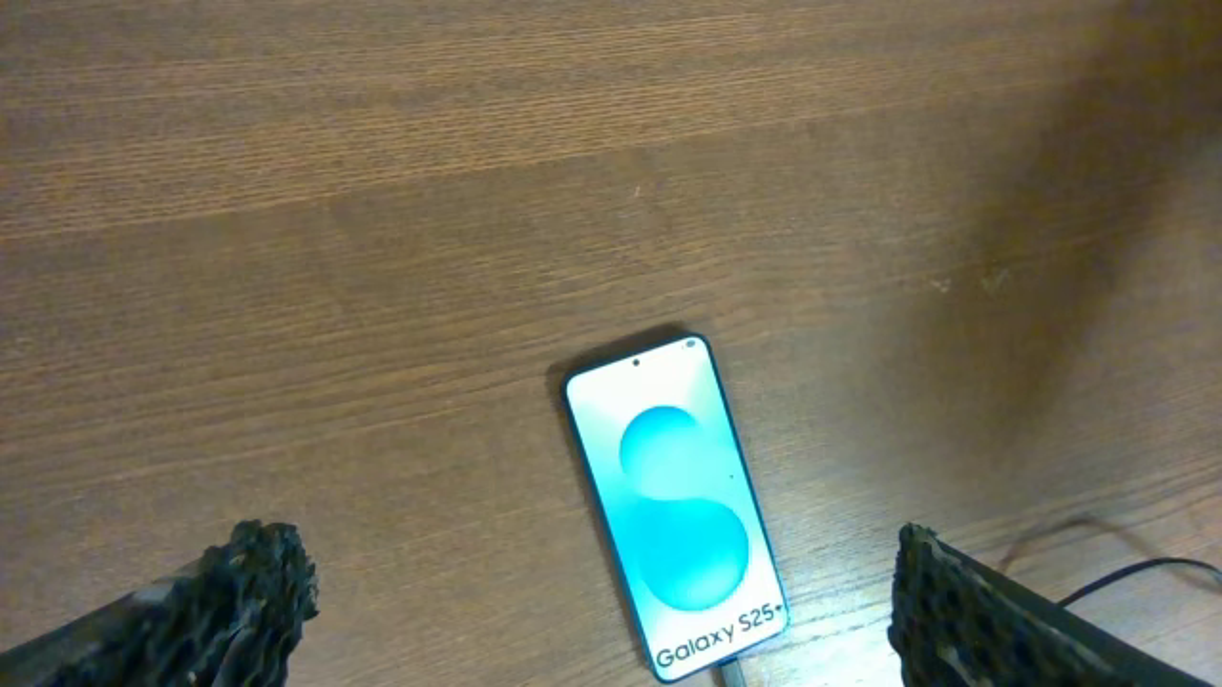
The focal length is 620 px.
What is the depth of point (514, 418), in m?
0.29
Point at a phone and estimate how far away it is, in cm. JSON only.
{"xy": [652, 420], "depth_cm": 29.4}
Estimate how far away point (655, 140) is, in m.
0.31
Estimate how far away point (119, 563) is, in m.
0.25
